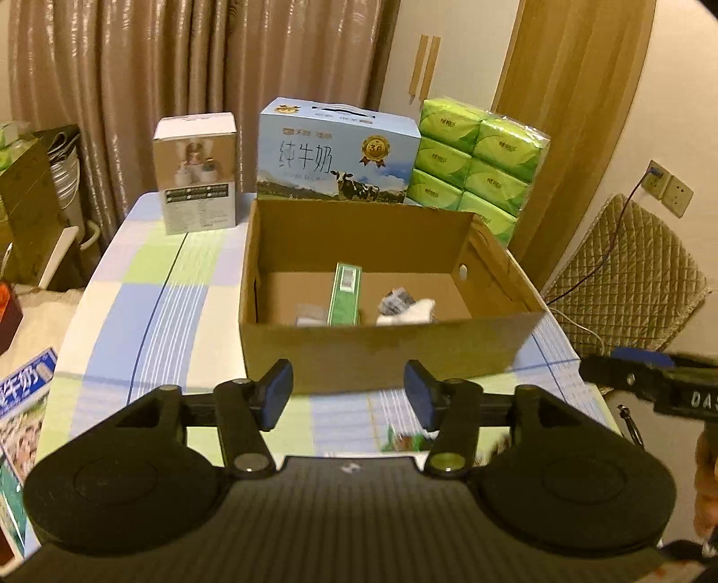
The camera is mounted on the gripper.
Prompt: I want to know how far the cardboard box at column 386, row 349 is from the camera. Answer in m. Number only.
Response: 0.320

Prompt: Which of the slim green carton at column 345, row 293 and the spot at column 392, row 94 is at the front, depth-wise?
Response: slim green carton at column 345, row 293

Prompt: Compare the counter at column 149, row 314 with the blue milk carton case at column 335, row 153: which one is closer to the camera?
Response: counter

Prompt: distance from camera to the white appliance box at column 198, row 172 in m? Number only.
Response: 0.472

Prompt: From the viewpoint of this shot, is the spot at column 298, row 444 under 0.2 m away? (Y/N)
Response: N

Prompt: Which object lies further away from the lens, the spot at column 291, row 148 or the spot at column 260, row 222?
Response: spot at column 291, row 148

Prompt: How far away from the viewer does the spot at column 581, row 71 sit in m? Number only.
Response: 0.543

